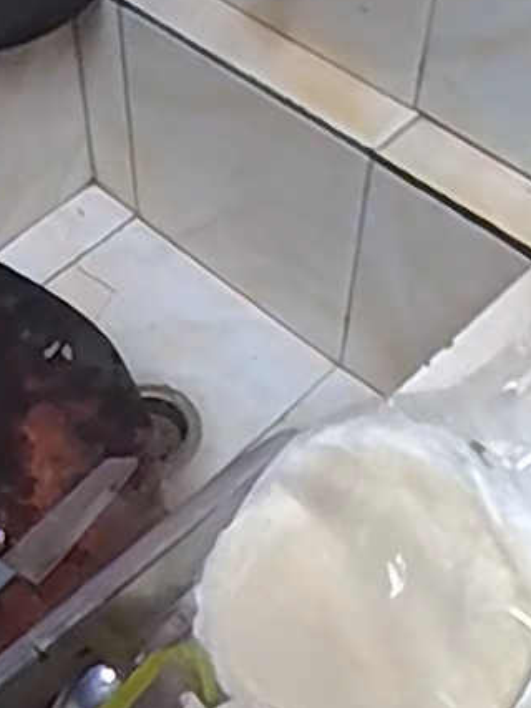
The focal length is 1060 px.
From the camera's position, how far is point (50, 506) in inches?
24.77

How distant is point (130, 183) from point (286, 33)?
0.29 metres

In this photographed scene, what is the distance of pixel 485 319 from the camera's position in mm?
755

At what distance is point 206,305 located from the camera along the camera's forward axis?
1.11 m

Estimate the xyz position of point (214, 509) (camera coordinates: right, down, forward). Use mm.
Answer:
(-30, 91, 616)

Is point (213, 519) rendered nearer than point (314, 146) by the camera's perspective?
Yes

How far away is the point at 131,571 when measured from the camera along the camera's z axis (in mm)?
592

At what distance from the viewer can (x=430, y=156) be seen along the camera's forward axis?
0.85 meters

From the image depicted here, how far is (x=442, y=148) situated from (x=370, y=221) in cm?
8.6

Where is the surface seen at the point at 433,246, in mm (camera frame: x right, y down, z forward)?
(132, -85, 864)

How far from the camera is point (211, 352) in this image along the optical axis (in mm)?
1096

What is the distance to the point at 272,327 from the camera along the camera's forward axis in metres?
1.10

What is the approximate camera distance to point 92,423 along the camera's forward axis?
2.186 ft

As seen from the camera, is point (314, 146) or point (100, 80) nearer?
point (314, 146)

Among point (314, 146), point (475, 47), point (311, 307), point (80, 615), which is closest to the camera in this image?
point (80, 615)

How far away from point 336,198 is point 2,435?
15.51 inches

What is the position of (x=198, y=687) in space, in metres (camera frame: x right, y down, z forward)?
(-0.037, 0.184, 0.581)

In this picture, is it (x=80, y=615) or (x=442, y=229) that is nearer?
(x=80, y=615)

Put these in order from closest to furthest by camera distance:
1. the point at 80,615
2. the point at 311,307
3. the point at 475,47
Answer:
1. the point at 80,615
2. the point at 475,47
3. the point at 311,307

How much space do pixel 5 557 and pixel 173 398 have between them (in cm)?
45.4

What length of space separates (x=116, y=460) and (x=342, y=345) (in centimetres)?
44.2

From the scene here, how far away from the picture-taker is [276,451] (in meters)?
0.63
